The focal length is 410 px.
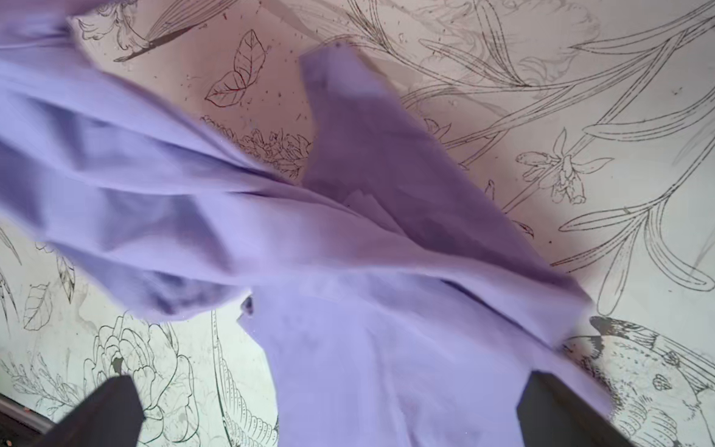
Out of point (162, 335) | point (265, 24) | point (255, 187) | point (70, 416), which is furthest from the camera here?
point (162, 335)

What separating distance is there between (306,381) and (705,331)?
0.742 feet

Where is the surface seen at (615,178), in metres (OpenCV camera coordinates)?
(0.139, -0.025, 0.232)

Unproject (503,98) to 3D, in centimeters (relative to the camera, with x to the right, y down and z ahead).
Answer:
(8.7, -7.1, 24.7)

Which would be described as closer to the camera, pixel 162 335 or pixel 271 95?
pixel 271 95

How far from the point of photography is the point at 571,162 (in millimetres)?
239

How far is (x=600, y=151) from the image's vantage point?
0.766 ft

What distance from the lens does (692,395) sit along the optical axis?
9.07 inches

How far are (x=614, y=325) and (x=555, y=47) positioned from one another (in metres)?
0.146

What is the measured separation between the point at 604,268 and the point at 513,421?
0.308 feet

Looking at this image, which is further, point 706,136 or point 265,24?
point 265,24

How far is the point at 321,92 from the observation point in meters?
0.284

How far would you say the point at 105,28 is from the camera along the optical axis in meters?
0.357

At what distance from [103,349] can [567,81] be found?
41.9cm

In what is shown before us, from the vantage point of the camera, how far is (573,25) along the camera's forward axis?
0.762ft

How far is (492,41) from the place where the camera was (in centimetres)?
24.6

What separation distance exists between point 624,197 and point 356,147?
15.4 cm

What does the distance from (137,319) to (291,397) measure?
6.20 inches

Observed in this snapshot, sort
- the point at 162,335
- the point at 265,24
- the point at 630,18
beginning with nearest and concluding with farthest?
1. the point at 630,18
2. the point at 265,24
3. the point at 162,335

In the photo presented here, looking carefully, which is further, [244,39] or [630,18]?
[244,39]

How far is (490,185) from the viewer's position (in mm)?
253

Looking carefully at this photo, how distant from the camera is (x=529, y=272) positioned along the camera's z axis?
0.246 meters

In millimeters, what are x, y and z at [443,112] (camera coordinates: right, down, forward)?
(54, -67, 259)
